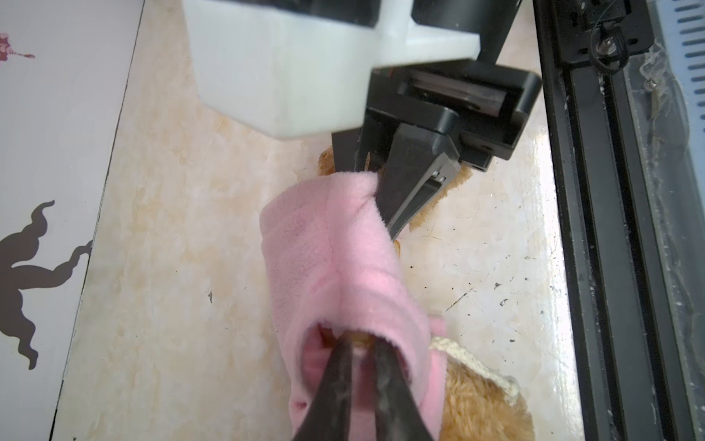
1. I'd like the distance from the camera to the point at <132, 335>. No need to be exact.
412 mm.
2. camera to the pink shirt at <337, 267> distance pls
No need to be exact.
102 mm.
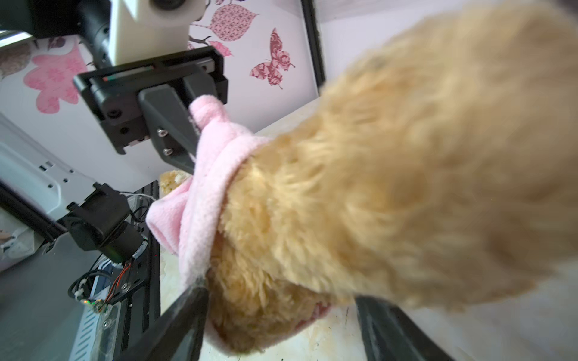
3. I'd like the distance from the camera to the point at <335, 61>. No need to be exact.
764 mm.
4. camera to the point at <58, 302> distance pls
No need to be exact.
392 mm.
